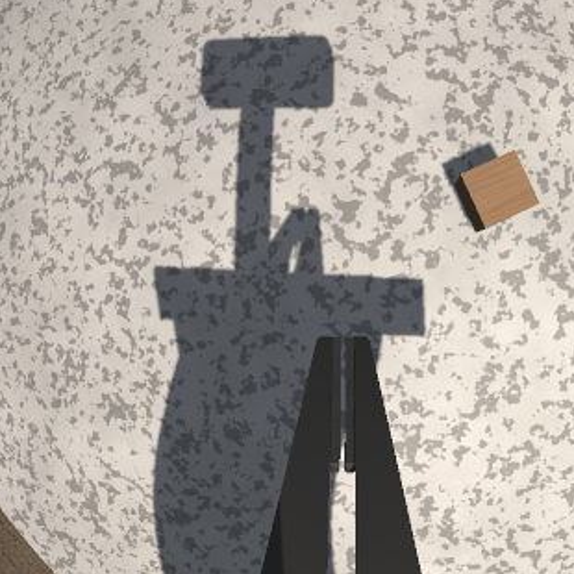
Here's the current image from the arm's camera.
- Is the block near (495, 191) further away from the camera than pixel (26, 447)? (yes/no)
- no
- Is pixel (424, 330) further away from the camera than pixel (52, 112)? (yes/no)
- no
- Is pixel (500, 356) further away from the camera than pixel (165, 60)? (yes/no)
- no
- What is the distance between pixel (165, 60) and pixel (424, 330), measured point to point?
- 222 millimeters
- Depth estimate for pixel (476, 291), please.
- Pixel (476, 291) sits about 238 millimeters away.
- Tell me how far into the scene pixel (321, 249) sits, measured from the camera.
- Roughly 256 millimeters.
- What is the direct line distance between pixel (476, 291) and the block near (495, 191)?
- Looks like 58 millimeters.
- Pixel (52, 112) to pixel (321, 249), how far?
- It's about 211 millimeters.
